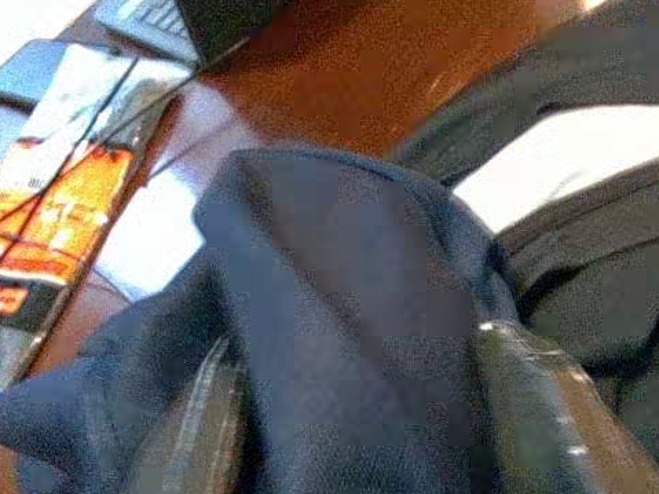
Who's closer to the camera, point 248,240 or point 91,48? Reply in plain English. Point 248,240.
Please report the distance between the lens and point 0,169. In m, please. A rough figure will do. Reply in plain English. Somewhere near 0.41 meters.
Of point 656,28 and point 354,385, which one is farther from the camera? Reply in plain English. The more distant is point 656,28.
